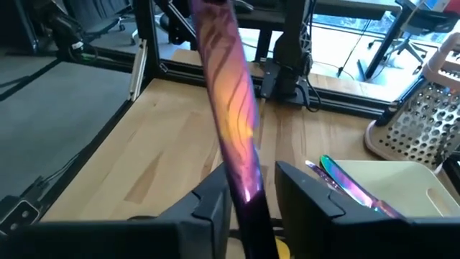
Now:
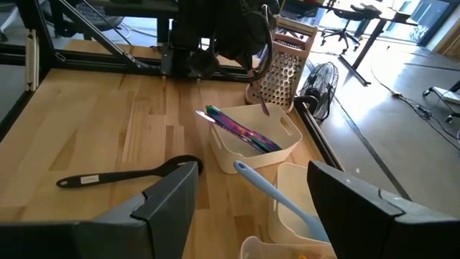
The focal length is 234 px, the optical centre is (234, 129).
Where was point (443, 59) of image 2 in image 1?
out of view
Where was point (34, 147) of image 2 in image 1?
[118, 167]
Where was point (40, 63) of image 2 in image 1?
[144, 72]
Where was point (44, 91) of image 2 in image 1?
[142, 102]
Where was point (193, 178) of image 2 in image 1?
on the gripper
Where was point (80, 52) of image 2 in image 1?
[182, 63]
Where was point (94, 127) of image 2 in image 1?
[179, 153]
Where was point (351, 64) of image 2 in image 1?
out of view
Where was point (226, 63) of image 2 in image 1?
[340, 89]
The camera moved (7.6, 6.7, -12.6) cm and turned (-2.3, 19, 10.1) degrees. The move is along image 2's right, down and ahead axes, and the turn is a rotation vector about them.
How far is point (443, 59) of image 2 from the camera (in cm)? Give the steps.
Same point in image 1: out of view, so can't triangulate
Depth by eye ≈ 439.8 cm
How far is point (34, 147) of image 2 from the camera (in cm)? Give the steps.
Same point in image 1: (118, 167)
Lens distortion: small
Corrected for the turn = (118, 167) rotated by (2.3, -19, -10.1) degrees = (10, 199)
Parallax in y = 199 − 147 = 52 px
Pixels from centre = 199 − 129 = 70 px
Depth = (focal length × move down − pixels from centre × move ahead) / parallax = (234 × 6.7 − 70 × (-12.6)) / 52 = (1567.8 − (-882)) / 52 = 2449.8 / 52 = 47.1 cm
